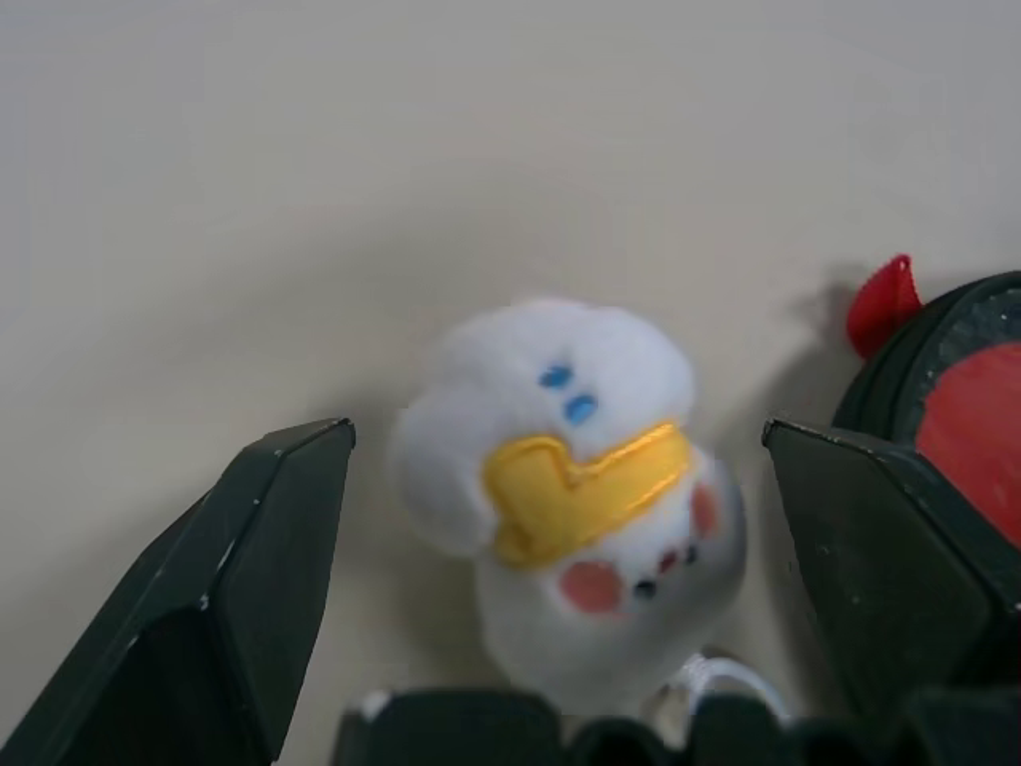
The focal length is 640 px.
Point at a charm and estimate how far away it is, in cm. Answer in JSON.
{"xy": [567, 497], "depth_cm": 8.7}
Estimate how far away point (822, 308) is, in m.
0.15
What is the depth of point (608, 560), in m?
0.09
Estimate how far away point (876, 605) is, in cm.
7.1
